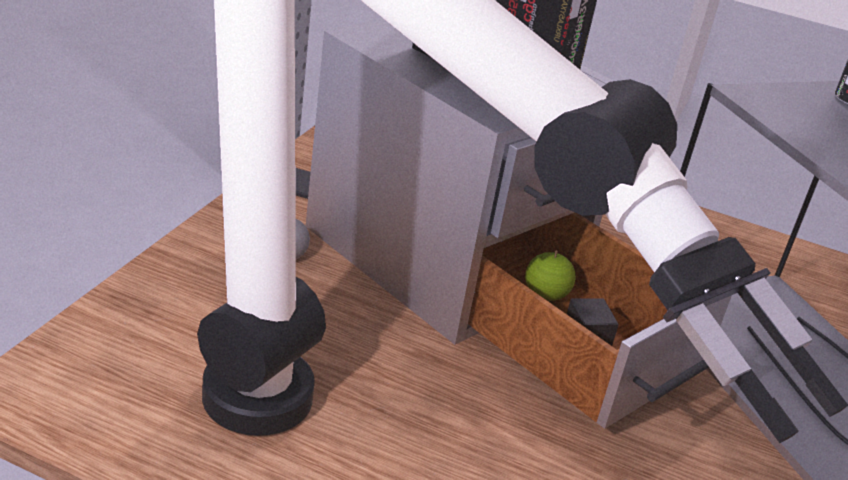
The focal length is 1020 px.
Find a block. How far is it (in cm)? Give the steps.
Position in the image: (594, 317)
Edges: (574, 299), (616, 329)
Apparent size = sqrt((616 - 574)^2 + (329 - 299)^2) = 52 px
True size ≈ 6.5 cm
Depth = focal length * true size / apparent size = 1020 * 6.5 / 52 = 127.5 cm
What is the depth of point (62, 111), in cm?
327.8
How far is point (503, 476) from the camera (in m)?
1.09
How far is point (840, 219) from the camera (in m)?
3.42
